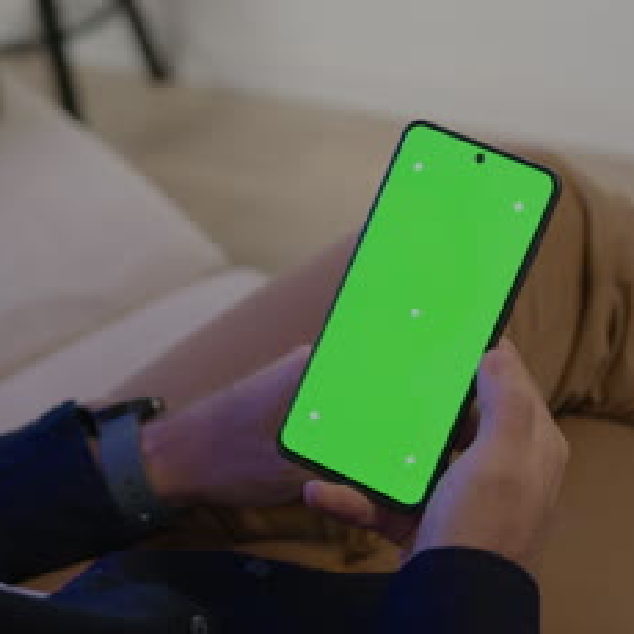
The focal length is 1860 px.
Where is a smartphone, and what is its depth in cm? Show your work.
Position in the image: (417, 312)
Edge pixels: (348, 483), (489, 147)
Apparent span = √((489 - 348)² + (483 - 147)²) = 364 px
Actual span ≈ 15.4 cm
Depth = focal length · actual span / apparent span = 1860 · 15.4 / 364 = 78.7 cm
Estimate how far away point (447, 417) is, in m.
0.778
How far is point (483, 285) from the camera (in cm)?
78.0
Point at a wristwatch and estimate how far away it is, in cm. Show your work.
Position in the image: (128, 461)
Edge pixels: (117, 403), (144, 533)
Apparent span = √((144 - 117)² + (533 - 403)²) = 133 px
Actual span ≈ 5.9 cm
Depth = focal length · actual span / apparent span = 1860 · 5.9 / 133 = 82.5 cm
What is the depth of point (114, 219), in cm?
113.1
